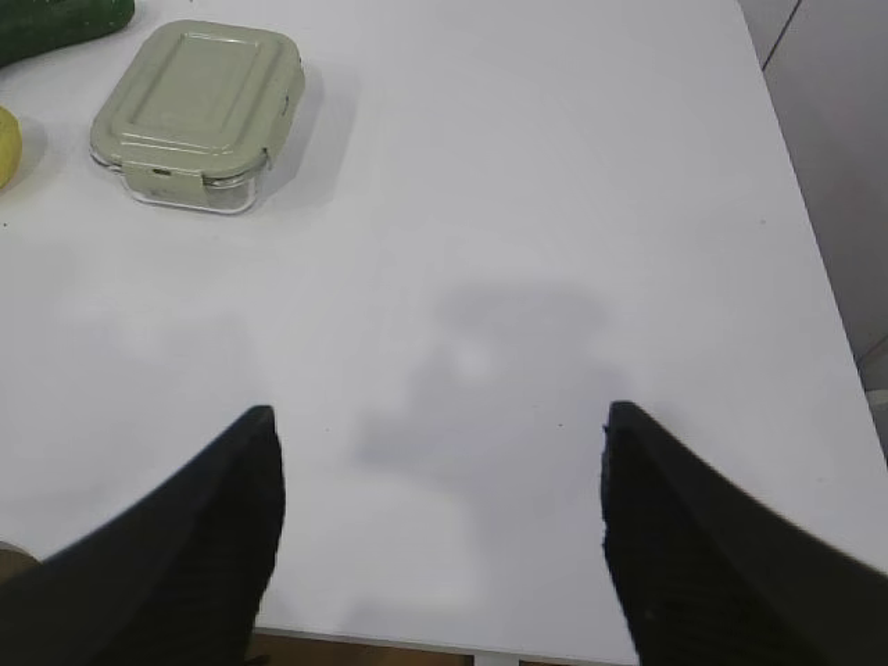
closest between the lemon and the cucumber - The lemon
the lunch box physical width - 106 mm
